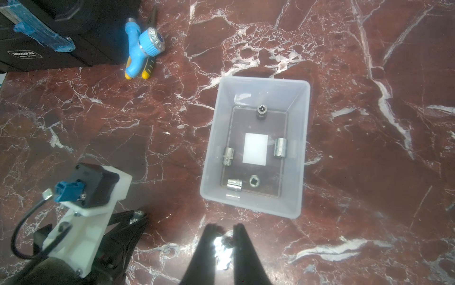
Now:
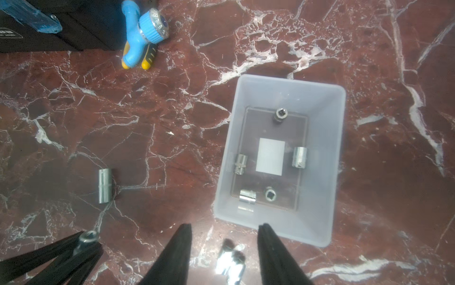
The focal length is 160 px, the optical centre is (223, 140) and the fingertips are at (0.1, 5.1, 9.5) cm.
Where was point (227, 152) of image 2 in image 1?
[213, 145]
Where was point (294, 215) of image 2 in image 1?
[277, 200]
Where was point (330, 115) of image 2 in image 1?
[300, 107]
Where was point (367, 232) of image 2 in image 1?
[346, 214]
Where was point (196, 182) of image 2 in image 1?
[190, 176]
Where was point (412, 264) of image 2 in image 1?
[389, 242]
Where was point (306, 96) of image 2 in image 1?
[281, 93]
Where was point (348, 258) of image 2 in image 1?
[329, 239]
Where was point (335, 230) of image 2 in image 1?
[316, 213]
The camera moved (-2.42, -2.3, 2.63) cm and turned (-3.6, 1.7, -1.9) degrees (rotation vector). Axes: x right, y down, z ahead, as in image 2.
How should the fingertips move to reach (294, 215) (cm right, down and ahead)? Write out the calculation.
Same point in image 1: (277, 200)
Lens distortion: small
Without the rotation = (277, 200) rotated by (3.6, -1.7, 1.9) degrees = (269, 190)
Disparity in x = 269 - 294 = -25 px
Pixels from centre = 269 - 223 = 46 px
Depth = (focal length * move right - pixels from centre * move ahead) / disparity = (160 * (-2.42) - 46 * 2.63) / (-25) = (-387.2 - 120.98) / (-25) = -508.18 / (-25) = 20.3 cm
Right of the camera: about 9.0 cm
Down from the camera: about 8.8 cm
Offset = (right, down, depth) - fingertips = (9.0, 8.8, 20.3) - (0.1, 5.1, 9.5) = (8.9, 3.7, 10.8) cm
Would the fingertips close on that exact spot? no
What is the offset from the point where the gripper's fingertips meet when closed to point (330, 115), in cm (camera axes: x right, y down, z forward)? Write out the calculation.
Same point in image 1: (300, 107)
Lens distortion: small
Without the rotation = (300, 107) rotated by (3.6, -1.7, 1.9) degrees = (297, 99)
Disparity in x = 297 - 330 = -33 px
Pixels from centre = 297 - 223 = 74 px
Depth = (focal length * move right - pixels from centre * move ahead) / disparity = (160 * (-2.42) - 74 * 2.63) / (-33) = (-387.2 - 194.62) / (-33) = -581.82 / (-33) = 17.6 cm
Right of the camera: about 11.7 cm
Down from the camera: about -2.6 cm
Offset = (right, down, depth) - fingertips = (11.7, -2.6, 17.6) - (0.1, 5.1, 9.5) = (11.6, -7.7, 8.1) cm
Would the fingertips close on that exact spot? no
